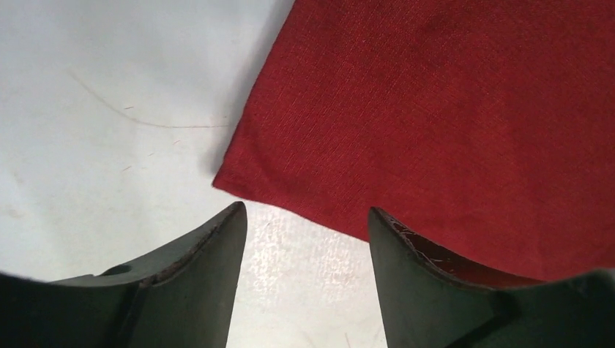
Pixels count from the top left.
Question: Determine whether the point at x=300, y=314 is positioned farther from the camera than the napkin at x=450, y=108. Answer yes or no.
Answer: Yes.

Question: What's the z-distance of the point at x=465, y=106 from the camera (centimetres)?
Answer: 18.0 centimetres.

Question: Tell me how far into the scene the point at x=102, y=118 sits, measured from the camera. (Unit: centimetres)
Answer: 16.4 centimetres.

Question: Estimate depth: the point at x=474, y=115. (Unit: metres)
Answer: 0.184 metres.

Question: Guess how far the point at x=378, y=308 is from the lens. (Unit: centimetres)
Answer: 30.0 centimetres.

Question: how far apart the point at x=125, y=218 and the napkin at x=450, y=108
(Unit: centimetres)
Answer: 21.3 centimetres.

